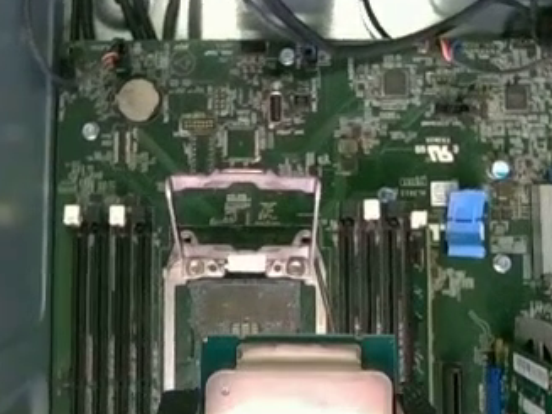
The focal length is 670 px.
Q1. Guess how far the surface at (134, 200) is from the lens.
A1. 0.317 meters

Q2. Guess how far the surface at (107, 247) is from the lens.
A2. 0.314 meters

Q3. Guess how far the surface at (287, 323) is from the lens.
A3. 0.315 meters

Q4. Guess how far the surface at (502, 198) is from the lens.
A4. 0.320 meters

